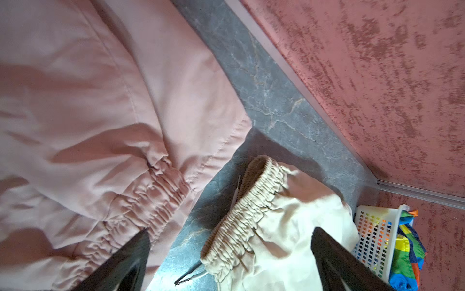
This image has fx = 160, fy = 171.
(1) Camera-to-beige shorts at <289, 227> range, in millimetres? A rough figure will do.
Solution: 233 millimeters
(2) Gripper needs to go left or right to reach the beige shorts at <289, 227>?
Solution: right
